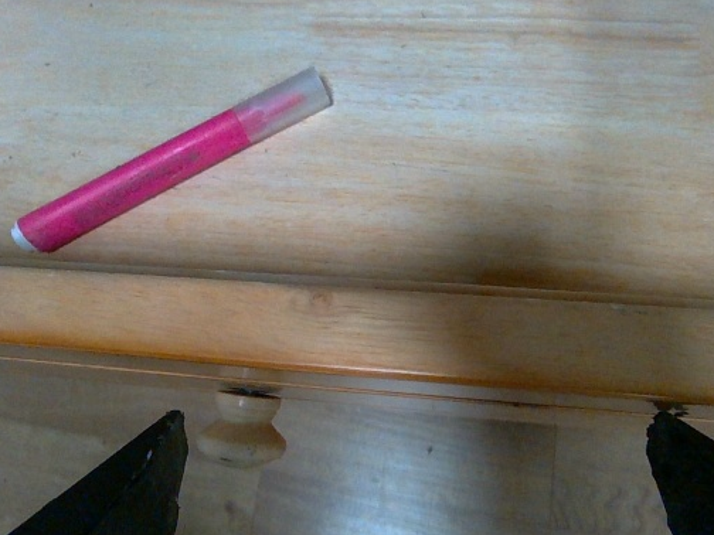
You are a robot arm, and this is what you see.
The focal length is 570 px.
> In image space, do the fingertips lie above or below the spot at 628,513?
The fingertips appear above the spot at 628,513 in the shot.
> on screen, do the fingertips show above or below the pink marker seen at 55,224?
In the 2D image, the fingertips are below the pink marker seen at 55,224.
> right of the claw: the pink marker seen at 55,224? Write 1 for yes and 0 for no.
0
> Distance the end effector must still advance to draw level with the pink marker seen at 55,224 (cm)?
Something like 11.3 centimetres.
